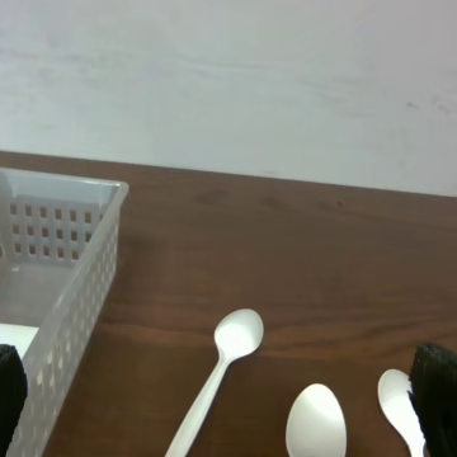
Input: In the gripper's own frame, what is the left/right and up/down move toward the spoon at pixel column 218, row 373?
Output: Go 0.6 cm to the right and 15.2 cm down.
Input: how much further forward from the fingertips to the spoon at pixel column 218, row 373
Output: 15.8 cm or so.
